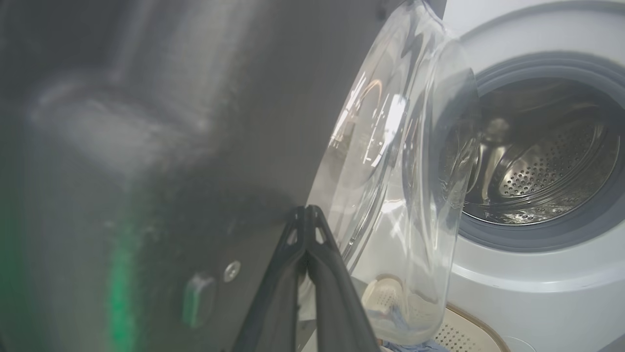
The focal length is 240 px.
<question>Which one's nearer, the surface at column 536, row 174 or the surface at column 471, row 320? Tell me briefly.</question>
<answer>The surface at column 536, row 174 is closer.</answer>
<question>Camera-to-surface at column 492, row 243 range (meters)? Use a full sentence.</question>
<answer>The camera is 0.431 meters from the surface at column 492, row 243.</answer>
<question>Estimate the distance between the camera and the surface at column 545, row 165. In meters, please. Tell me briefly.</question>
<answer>It's 0.384 meters away.</answer>
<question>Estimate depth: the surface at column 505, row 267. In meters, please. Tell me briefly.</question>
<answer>It's about 0.425 meters away.</answer>
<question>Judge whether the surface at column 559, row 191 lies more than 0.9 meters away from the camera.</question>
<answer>no</answer>
